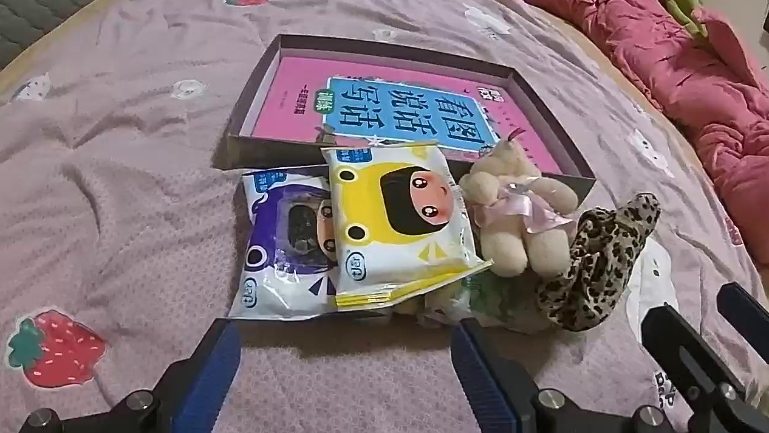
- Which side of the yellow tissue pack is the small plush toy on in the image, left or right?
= right
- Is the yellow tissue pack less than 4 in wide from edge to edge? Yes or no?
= Yes
